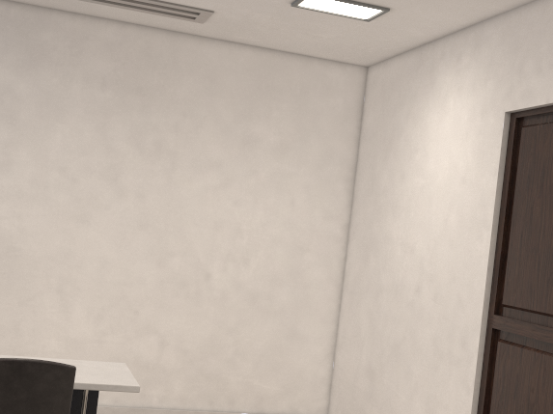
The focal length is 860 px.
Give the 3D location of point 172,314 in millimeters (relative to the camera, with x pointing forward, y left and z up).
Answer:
(6419, 780, -803)

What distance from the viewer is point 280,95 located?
665cm

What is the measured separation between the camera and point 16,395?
3.29 meters

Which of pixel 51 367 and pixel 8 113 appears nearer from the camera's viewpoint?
pixel 51 367

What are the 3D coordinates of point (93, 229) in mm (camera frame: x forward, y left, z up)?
(6256, 1332, -162)

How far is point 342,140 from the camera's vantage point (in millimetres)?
6796

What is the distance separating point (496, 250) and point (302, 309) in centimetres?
229

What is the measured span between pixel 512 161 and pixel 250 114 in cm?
245

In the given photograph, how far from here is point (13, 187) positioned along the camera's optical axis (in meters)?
6.10

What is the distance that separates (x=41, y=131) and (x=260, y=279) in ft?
6.39

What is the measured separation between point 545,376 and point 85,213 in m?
3.50

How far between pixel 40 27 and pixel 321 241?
2.63 meters

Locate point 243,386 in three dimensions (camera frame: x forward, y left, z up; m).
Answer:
(6.57, 0.25, -1.38)

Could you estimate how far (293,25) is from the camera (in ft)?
19.0

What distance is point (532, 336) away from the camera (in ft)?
14.1

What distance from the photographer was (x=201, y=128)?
21.2 ft

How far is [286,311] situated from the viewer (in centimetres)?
667

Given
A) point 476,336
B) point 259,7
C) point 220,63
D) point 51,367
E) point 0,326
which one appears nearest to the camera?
point 51,367

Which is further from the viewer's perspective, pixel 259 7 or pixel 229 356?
pixel 229 356

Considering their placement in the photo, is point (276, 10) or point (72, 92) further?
point (72, 92)

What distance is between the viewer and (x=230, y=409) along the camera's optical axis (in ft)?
21.5

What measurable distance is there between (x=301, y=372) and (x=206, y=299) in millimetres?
966

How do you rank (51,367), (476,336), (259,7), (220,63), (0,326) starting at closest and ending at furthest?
(51,367), (476,336), (259,7), (0,326), (220,63)
